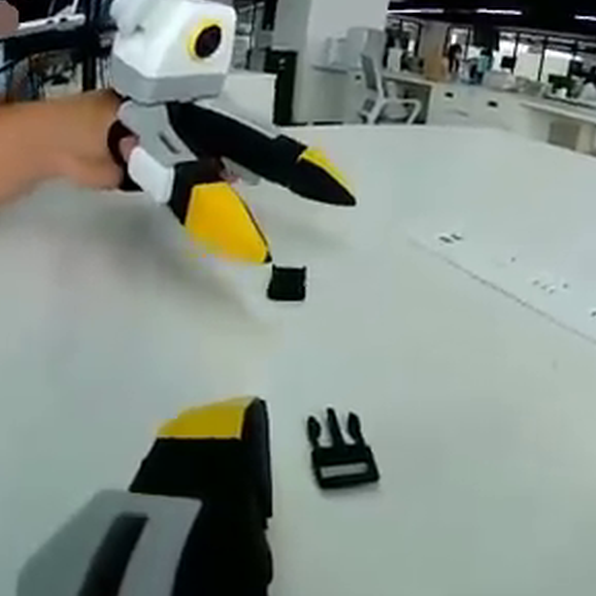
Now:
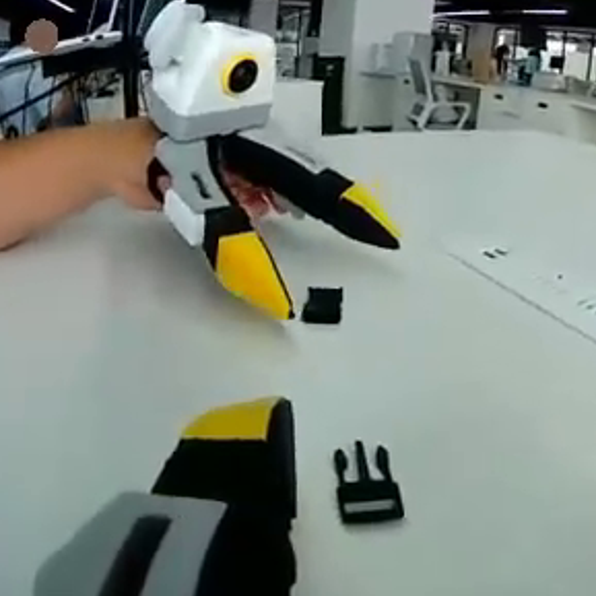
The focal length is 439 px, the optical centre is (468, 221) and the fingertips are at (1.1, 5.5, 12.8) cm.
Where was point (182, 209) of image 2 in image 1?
[150, 164]
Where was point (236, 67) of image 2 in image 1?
[202, 32]
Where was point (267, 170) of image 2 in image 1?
[222, 138]
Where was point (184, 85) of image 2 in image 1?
[151, 49]
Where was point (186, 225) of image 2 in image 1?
[154, 181]
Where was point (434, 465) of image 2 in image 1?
[410, 437]
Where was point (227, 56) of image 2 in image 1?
[194, 22]
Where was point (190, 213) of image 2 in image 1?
[159, 167]
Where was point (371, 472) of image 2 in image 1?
[344, 437]
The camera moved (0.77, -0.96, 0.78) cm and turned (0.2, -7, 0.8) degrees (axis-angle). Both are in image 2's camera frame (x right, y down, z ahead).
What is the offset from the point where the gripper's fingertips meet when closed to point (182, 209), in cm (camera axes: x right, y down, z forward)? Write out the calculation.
In image 1: (150, 164)
Lens distortion: too large to triangulate
Depth: about 20.4 cm
Right of the camera: about -15.8 cm
Down from the camera: about -0.7 cm
From the fingertips = (right, down, depth) - fingertips = (-15.8, -0.7, 20.4) - (1.1, 5.5, 12.8) = (-16.9, -6.2, 7.6) cm
If I closed now, would that point be between the fingertips? no
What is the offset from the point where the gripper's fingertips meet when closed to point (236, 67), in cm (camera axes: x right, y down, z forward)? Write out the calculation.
In image 1: (202, 32)
Lens distortion: too large to triangulate
Depth: about 22.0 cm
Right of the camera: about -13.7 cm
Down from the camera: about -9.1 cm
From the fingertips = (right, down, depth) - fingertips = (-13.7, -9.1, 22.0) - (1.1, 5.5, 12.8) = (-14.8, -14.6, 9.2) cm
If I closed now, would that point be between the fingertips? no
